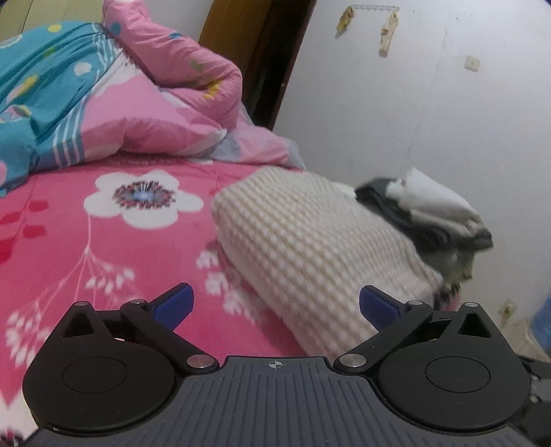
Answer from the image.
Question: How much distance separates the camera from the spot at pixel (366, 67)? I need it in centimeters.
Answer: I'd estimate 137.5cm.

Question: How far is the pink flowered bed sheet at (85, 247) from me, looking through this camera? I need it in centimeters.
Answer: It's roughly 28.8cm from the lens.

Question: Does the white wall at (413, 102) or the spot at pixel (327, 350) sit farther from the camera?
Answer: The white wall at (413, 102) is further away.

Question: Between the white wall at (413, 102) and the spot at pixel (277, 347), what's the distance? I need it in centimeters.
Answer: Close to 148.3cm.

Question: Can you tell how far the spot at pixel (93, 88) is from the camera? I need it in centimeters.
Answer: Roughly 47.4cm from the viewpoint.

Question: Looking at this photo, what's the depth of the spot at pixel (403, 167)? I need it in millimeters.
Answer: That's 1319mm.

